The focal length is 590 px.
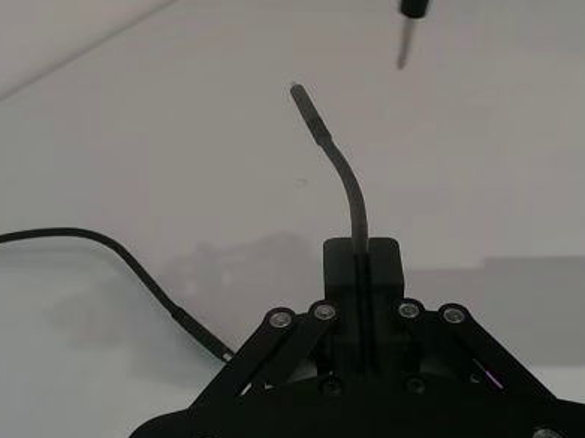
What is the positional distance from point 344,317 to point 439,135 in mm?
284

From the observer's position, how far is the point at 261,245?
0.34m

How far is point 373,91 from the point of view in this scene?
0.46 m

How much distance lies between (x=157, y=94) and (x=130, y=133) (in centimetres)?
5.6

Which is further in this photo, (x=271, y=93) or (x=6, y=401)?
(x=271, y=93)

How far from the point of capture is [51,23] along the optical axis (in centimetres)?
50.4

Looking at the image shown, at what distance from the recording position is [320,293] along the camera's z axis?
0.31 meters

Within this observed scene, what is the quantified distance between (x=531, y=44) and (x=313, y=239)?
294mm

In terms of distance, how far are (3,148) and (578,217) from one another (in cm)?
39.2

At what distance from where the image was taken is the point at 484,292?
30.4 cm

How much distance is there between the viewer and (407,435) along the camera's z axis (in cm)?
10.3

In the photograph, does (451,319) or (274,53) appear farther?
(274,53)

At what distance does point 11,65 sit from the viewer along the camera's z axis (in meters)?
0.49

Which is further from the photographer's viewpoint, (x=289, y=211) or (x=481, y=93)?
(x=481, y=93)

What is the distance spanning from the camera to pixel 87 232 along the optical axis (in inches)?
14.15

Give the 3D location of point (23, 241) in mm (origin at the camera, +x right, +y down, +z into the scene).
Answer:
(-160, 13, 363)

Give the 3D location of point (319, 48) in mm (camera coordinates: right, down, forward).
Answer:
(24, -152, 518)
